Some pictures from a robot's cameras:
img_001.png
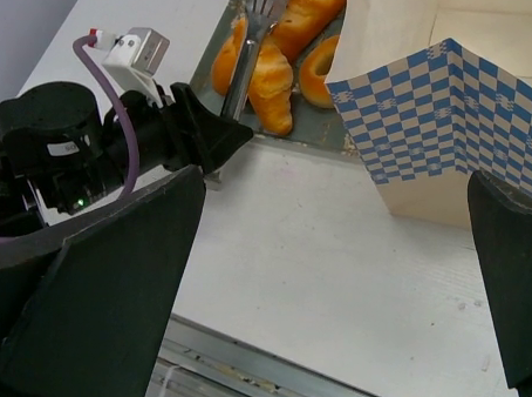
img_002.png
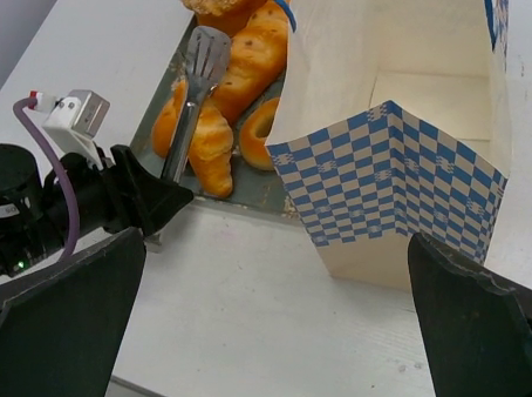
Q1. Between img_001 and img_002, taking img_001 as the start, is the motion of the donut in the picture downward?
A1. yes

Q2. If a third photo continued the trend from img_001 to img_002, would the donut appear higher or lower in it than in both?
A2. lower

